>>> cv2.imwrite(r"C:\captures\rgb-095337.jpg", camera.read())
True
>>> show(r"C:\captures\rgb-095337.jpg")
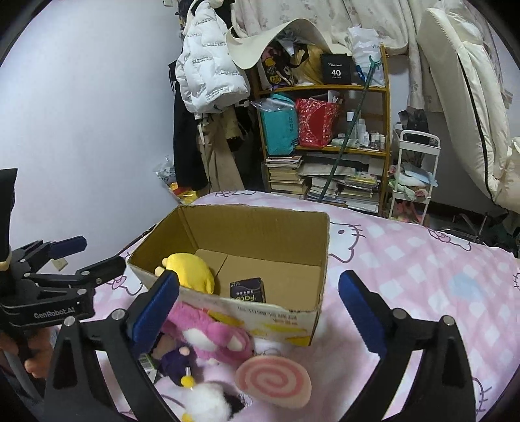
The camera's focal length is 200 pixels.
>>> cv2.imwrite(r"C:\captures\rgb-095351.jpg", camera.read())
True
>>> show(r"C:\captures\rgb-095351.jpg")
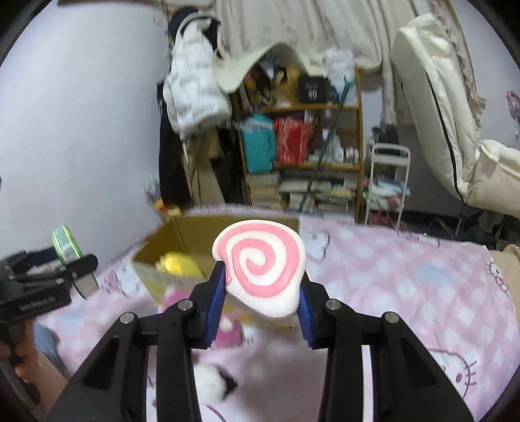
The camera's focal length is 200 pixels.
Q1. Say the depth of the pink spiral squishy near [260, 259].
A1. about 11.6 cm

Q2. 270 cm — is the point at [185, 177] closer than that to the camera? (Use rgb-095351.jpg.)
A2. yes

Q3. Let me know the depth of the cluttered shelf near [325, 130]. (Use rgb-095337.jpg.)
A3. about 90.4 cm

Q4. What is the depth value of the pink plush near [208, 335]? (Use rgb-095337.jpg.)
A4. about 18.6 cm

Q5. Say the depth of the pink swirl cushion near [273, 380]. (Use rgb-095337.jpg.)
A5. about 14.9 cm

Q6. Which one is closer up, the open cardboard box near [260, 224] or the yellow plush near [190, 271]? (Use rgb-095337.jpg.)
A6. the yellow plush

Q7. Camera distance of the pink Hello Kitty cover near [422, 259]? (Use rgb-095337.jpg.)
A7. about 27.8 cm

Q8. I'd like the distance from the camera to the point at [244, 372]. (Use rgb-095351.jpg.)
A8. about 20.8 cm

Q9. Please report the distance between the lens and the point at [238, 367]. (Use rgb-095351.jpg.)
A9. about 21.6 cm

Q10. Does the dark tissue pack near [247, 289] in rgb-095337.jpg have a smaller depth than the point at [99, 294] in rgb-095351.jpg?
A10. yes

